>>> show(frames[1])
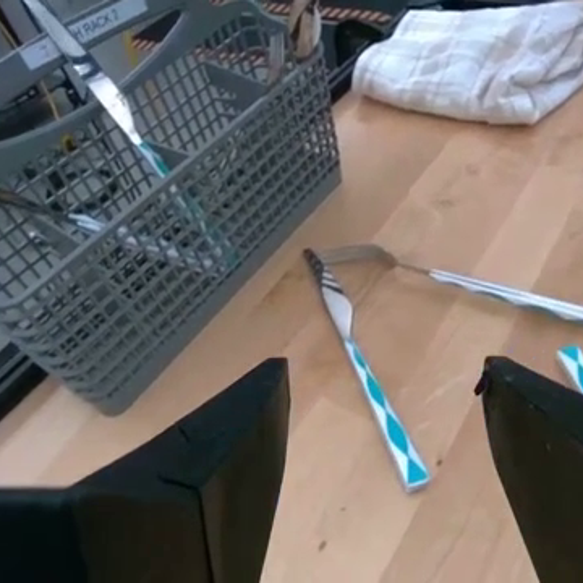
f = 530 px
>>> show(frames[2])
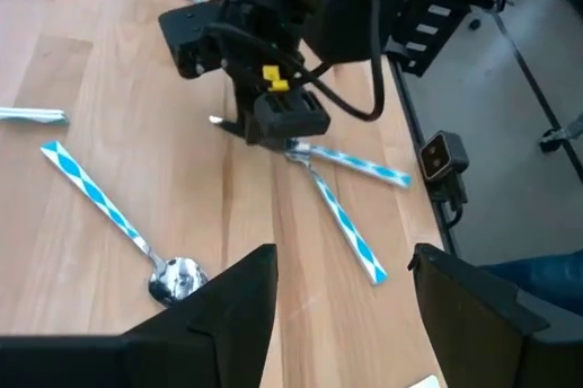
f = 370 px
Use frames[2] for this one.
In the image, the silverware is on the left.
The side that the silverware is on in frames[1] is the right.
